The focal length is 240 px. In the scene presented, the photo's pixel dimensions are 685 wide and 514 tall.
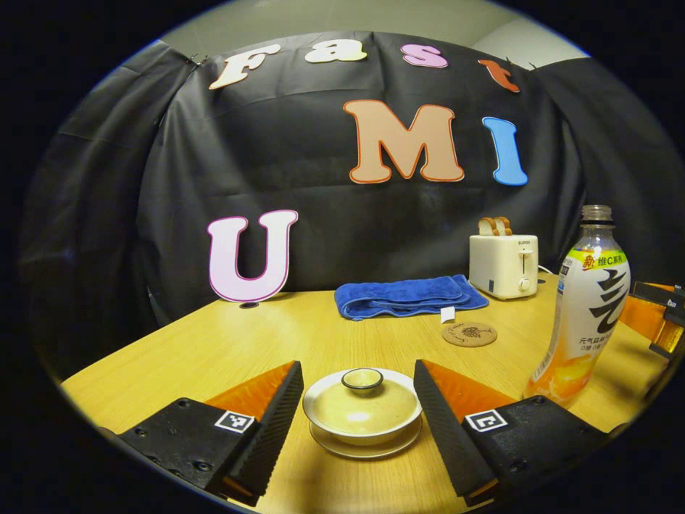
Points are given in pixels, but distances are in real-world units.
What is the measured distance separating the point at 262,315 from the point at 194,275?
0.341m

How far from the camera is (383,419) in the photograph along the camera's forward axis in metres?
0.092

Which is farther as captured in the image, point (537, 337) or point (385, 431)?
point (537, 337)

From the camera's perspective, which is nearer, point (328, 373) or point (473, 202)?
point (328, 373)

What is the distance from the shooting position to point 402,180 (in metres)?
0.607

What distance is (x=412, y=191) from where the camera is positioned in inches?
24.01

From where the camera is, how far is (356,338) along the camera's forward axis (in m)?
0.349

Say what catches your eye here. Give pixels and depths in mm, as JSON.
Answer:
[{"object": "lidded teacup", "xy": [360, 410], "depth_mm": 98}]

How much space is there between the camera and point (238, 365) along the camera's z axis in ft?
0.880

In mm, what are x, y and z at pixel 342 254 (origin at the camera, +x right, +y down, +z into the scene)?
(0, -9, 657)

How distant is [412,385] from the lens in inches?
4.76

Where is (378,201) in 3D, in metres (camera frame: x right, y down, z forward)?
(0.097, -0.177, 0.624)

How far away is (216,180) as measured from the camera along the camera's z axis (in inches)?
25.12

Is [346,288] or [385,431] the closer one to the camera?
[385,431]

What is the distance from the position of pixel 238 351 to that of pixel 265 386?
25.7cm

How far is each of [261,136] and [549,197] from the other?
1015 millimetres

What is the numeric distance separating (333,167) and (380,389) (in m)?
0.638

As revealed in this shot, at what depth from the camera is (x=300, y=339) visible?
35.8 cm
